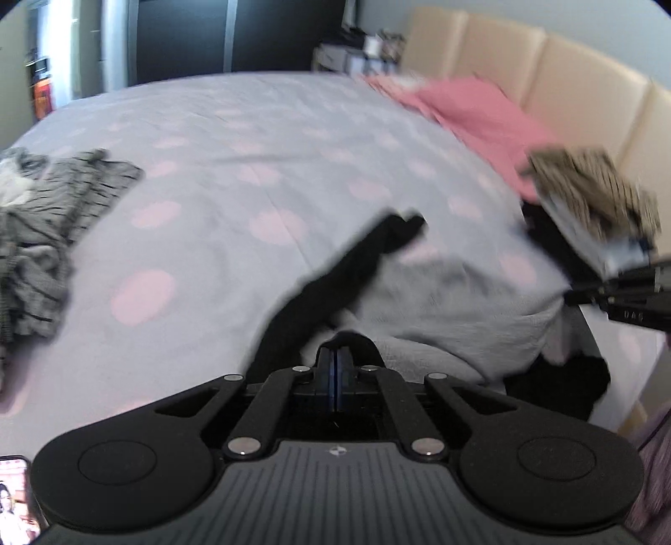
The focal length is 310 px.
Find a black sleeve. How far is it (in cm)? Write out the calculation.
Position in the image: (356, 260)
Endpoints: (314, 277), (344, 310)
Span in pixels = √((344 − 314)² + (310 − 277)²) = 45 px
Actual span ≈ 4.3 cm
Depth = focal length × actual span ÷ span in pixels = 310 × 4.3 ÷ 45 = 29.6 cm
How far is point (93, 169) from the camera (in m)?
0.37
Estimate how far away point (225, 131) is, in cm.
61.3
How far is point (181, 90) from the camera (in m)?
0.90
